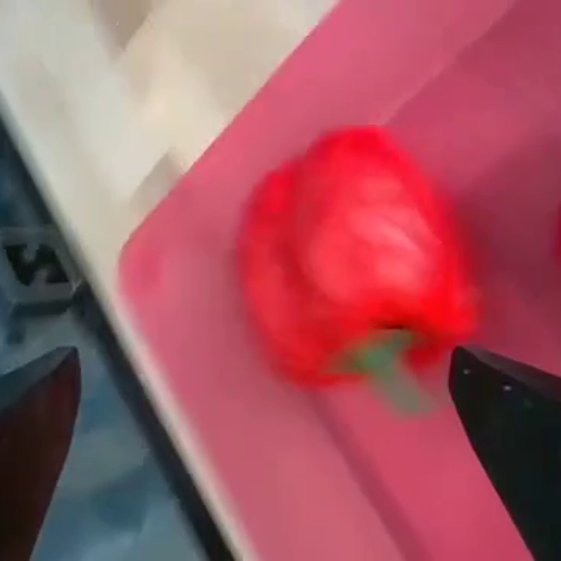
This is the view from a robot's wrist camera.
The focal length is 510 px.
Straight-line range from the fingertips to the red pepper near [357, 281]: 0.053 m.
